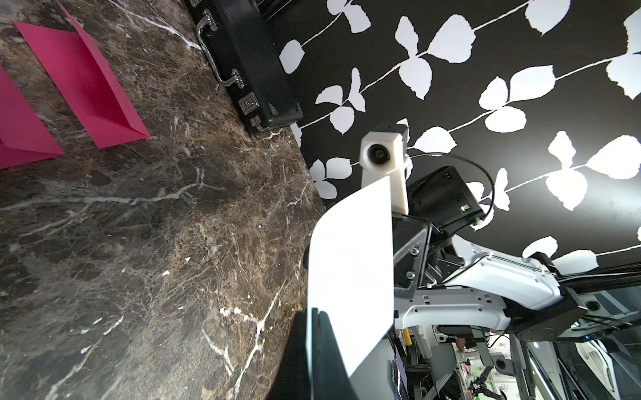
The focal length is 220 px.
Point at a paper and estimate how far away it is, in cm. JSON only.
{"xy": [67, 53], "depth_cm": 22.9}
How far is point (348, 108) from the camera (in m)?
0.686
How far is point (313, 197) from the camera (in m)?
0.656
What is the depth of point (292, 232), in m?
0.499
